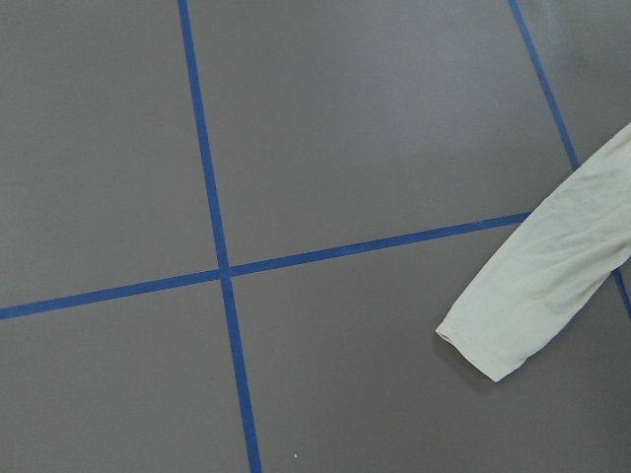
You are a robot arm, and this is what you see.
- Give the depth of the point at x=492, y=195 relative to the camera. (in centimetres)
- Looks like 49.4cm.
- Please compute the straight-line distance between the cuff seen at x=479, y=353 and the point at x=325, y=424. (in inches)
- Estimated: 6.3in.
